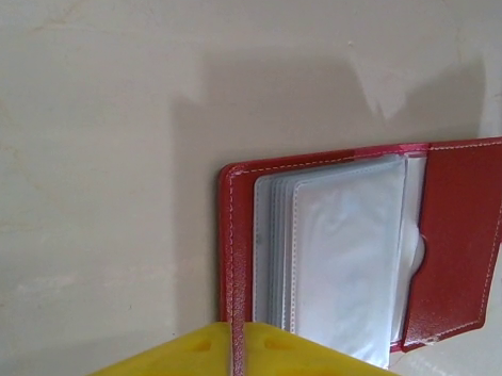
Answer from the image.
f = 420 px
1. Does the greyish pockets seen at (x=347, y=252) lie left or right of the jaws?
right
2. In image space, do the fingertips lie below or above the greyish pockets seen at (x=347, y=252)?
below
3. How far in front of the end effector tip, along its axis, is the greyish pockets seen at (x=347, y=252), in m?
0.060
